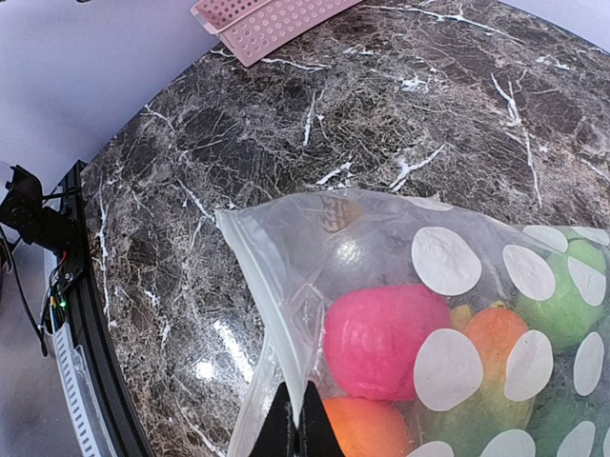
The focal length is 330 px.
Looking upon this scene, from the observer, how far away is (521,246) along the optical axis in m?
0.200

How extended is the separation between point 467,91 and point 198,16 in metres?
0.436

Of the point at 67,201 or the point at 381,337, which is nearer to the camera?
the point at 381,337

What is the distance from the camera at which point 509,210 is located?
231mm

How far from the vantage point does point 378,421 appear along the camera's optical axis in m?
0.153

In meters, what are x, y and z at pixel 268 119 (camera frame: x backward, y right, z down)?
(-0.383, -0.034, -0.134)

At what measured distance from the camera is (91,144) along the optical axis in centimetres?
57.6

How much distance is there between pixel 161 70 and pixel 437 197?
21.92 inches

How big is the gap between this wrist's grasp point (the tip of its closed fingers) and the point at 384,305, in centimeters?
10.0

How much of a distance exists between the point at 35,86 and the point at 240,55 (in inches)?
15.77

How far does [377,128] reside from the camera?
0.316 metres

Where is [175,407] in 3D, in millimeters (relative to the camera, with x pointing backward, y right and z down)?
(-266, -115, 170)

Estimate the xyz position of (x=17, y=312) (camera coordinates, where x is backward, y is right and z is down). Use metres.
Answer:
(-0.453, -0.534, 0.161)

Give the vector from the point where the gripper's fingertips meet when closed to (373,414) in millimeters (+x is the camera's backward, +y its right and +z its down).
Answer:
(-62, 42, 50)

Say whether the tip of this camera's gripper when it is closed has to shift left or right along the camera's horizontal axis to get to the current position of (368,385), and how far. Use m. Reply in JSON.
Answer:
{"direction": "right", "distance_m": 0.039}

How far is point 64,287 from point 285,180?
14.46 inches

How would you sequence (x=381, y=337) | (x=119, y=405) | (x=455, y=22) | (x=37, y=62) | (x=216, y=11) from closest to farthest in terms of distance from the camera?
(x=381, y=337) → (x=119, y=405) → (x=455, y=22) → (x=37, y=62) → (x=216, y=11)

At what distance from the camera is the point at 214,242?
1.088ft

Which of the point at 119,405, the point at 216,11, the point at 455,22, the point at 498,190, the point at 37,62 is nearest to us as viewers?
the point at 498,190

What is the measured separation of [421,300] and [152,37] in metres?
0.615

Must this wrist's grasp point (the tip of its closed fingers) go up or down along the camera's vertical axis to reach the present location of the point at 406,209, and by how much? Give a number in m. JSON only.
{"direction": "up", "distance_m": 0.068}

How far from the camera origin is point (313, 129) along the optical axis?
34.7cm

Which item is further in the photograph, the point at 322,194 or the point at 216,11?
the point at 216,11

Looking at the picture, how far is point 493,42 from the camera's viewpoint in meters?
0.308

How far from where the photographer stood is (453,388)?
0.153 metres

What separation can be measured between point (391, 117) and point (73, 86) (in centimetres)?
56.3

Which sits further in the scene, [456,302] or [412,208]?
[412,208]
